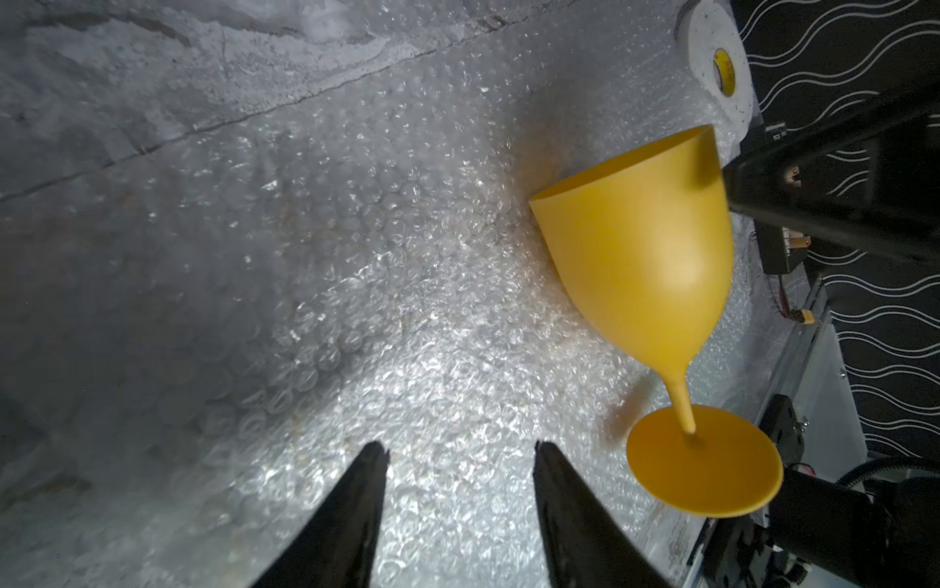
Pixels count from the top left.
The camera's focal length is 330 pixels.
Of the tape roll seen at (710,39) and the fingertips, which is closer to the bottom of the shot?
The fingertips are closer to the bottom edge than the tape roll seen at (710,39).
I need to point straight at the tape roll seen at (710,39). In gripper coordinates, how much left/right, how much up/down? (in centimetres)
You'd move 22.0 cm right and 13.5 cm up.
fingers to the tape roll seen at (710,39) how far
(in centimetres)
Close to 38.6 cm.
